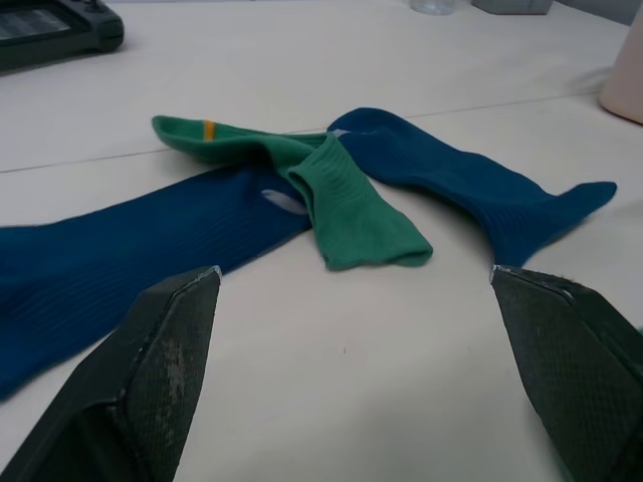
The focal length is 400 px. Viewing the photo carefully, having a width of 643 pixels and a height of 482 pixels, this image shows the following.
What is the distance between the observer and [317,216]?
20.8cm

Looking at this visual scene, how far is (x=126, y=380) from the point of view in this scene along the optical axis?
0.184 ft

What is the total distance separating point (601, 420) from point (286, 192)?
0.191 m

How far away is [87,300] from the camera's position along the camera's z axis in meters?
0.172

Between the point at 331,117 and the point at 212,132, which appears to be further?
the point at 331,117

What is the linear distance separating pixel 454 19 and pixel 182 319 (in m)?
0.677

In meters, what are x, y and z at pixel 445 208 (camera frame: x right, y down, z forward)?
(0.075, -0.019, 0.244)

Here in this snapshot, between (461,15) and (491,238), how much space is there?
1.856 ft

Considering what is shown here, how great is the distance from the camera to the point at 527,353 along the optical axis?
8.5 cm

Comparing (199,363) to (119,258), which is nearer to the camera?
(199,363)

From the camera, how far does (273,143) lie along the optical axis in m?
0.227

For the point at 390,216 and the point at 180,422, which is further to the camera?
the point at 390,216

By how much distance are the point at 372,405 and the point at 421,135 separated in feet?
0.698

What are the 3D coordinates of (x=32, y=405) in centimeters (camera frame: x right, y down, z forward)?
(-10.5, 6.0, 14.2)

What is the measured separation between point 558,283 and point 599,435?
2.7 cm

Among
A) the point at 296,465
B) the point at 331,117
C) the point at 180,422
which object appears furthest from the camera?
the point at 331,117

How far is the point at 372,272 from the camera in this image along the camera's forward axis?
0.202 m

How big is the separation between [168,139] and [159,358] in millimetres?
193

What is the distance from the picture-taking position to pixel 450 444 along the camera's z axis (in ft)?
0.458

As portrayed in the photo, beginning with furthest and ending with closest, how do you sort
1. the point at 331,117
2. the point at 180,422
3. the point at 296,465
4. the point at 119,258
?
the point at 331,117
the point at 119,258
the point at 296,465
the point at 180,422

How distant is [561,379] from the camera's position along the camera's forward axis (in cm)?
7.3

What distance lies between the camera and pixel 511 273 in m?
0.091

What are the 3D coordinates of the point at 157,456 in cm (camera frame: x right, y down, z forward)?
(-2.6, 3.5, 6.3)
